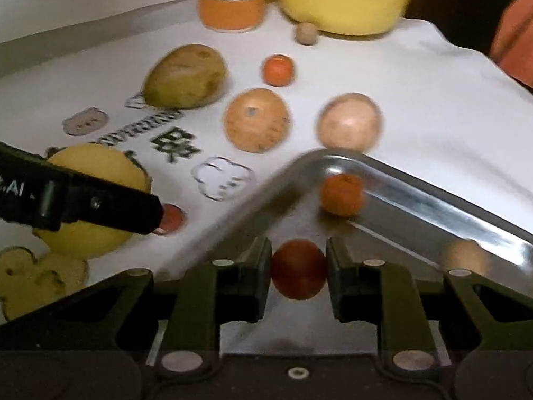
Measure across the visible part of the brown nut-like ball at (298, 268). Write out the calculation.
Actual size ≈ 2.1 cm
Endpoints: (298, 239), (298, 300)
Size in pixels = 300 − 239 = 61 px
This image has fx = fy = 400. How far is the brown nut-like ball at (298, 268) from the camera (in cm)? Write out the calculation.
Depth = focal length × actual size ÷ size in pixels = 400 × 2.1 ÷ 61 = 13.8 cm
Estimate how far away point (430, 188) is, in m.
0.27
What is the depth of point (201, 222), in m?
0.24
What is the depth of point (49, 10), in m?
0.32
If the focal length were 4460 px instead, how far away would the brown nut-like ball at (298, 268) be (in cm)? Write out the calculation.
Depth = focal length × actual size ÷ size in pixels = 4460 × 2.1 ÷ 61 = 153.5 cm
